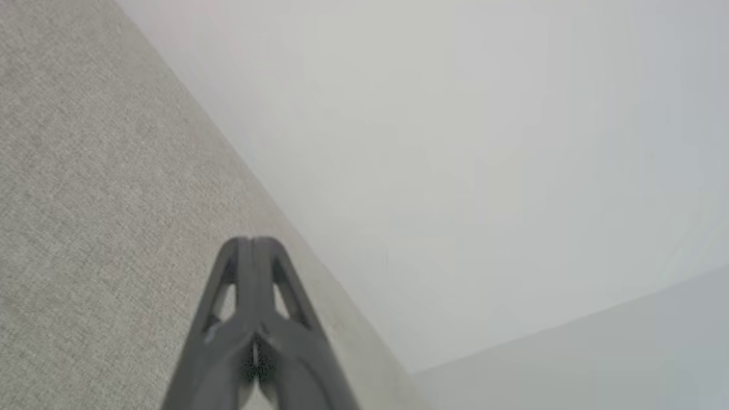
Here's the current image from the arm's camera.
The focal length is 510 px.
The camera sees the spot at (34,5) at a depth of 25.1 centimetres.
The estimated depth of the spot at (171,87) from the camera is 37.4 centimetres.
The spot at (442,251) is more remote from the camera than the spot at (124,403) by 56.1 centimetres.
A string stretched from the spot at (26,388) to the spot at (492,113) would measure 56.5 centimetres.
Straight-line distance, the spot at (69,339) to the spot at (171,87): 24.3 centimetres.
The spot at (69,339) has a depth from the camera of 18.2 centimetres.
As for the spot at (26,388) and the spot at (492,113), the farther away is the spot at (492,113).
